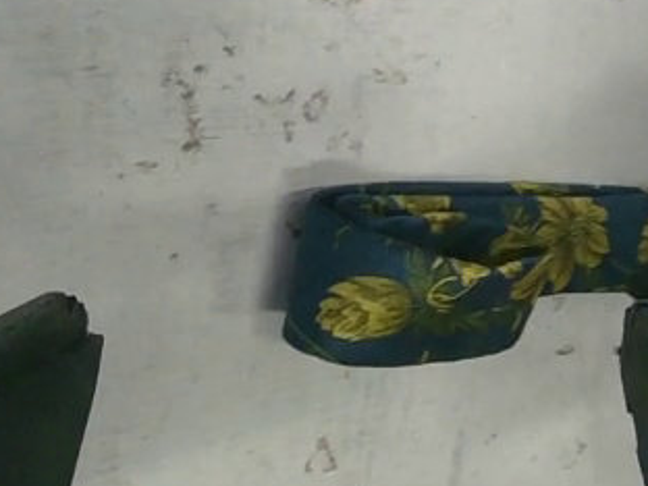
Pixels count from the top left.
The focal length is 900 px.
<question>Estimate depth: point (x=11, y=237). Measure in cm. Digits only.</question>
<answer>20.6</answer>
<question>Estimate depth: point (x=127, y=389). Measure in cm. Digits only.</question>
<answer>23.6</answer>
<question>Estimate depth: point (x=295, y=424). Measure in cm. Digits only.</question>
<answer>27.6</answer>
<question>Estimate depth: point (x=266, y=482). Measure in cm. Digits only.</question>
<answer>27.5</answer>
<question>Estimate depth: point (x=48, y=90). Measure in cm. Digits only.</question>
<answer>20.3</answer>
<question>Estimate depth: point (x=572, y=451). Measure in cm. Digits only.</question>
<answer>38.0</answer>
